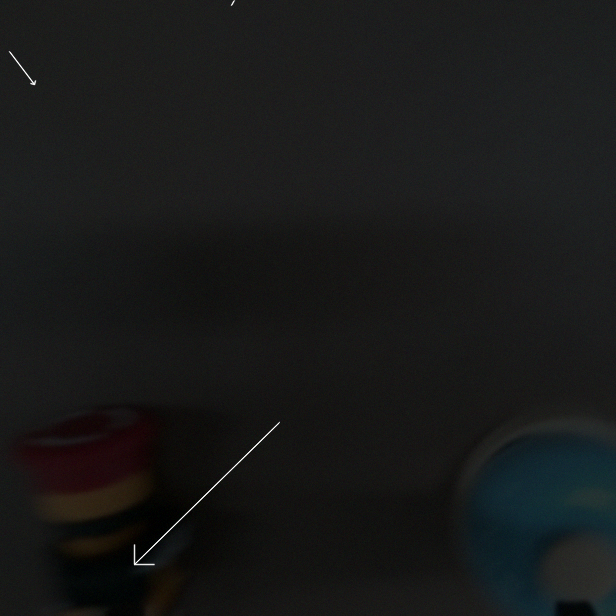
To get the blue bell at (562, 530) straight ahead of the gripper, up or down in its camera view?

up

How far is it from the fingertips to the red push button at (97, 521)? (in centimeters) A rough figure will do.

approx. 8 cm

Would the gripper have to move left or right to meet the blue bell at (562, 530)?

right

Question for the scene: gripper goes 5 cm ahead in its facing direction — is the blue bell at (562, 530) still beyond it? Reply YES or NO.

NO

